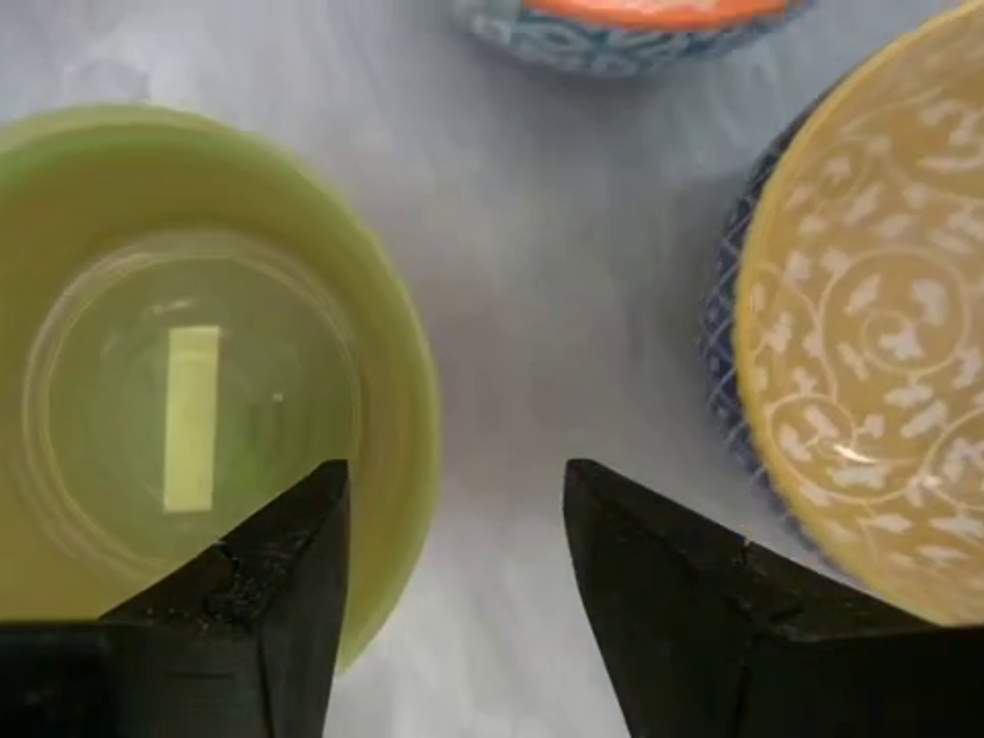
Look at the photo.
how far from the yellow patterned bowl located at [894, 339] are the gripper tips right now
(in cm)
Answer:
13
how far from the yellow-green bowl located at [115, 380] are the gripper tips right now
(in cm)
Answer:
10
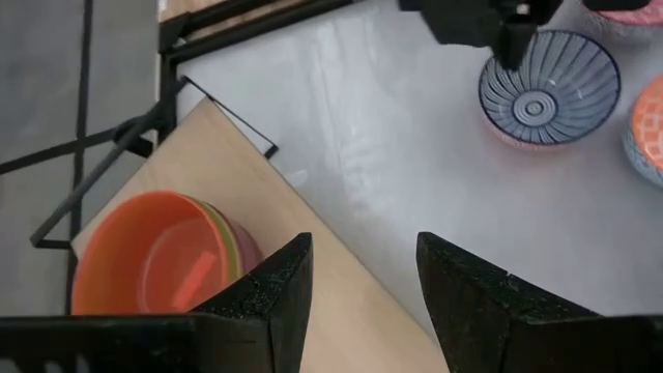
how far from the board located at [357, 295] are the gripper tips right now
(in cm)
Answer:
14
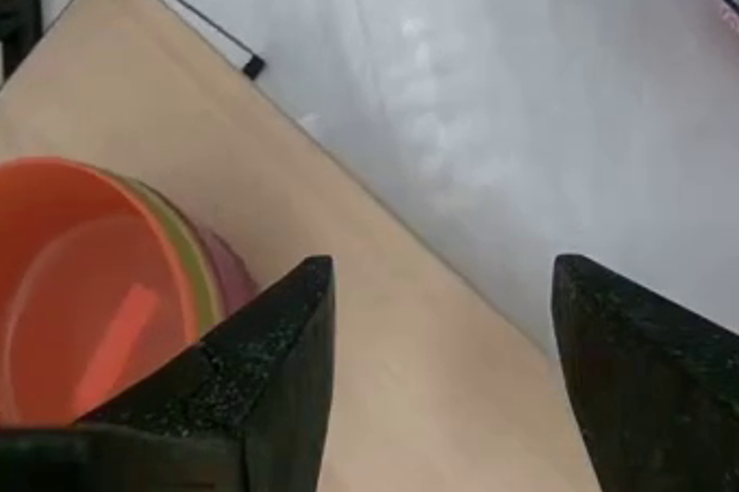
how far from the light-wood shelf board located at [353, 238] are the gripper tips right now
(in cm)
Answer:
14
